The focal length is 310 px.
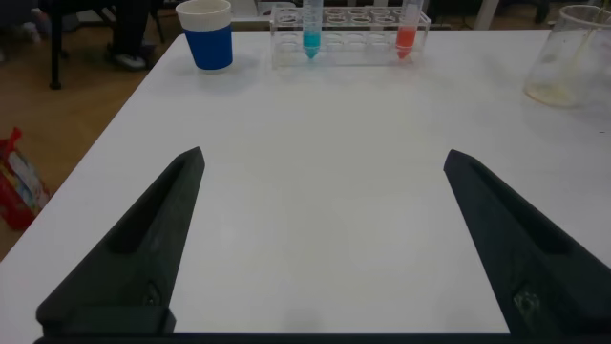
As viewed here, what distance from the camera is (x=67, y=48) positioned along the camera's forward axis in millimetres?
2383

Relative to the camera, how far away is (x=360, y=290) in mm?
231

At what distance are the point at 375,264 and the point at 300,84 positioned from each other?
0.299 meters

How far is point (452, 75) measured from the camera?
0.477 metres

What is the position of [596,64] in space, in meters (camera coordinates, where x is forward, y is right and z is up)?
(0.364, 0.352, 0.127)

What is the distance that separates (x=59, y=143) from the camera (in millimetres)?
1513

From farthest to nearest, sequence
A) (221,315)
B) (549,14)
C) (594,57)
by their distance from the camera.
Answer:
(549,14), (594,57), (221,315)

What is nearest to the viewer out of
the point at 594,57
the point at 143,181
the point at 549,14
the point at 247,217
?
the point at 247,217

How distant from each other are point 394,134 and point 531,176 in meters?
0.145

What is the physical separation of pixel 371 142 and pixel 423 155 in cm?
5.8

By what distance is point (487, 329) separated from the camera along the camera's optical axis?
210 mm

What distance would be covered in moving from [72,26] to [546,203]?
3575mm

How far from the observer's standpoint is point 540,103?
1.367 ft

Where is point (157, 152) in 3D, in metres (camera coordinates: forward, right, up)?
(0.347, -0.161, 0.021)

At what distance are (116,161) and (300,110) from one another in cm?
22.5

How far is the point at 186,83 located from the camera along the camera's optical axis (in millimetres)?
461

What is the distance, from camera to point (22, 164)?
1072 millimetres

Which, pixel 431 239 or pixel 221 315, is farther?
pixel 431 239

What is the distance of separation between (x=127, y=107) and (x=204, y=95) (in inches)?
4.06

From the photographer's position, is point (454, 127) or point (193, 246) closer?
point (193, 246)

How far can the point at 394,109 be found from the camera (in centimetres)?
40.9

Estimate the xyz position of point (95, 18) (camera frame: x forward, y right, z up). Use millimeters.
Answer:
(2845, -1904, 1419)

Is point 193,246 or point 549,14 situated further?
point 549,14
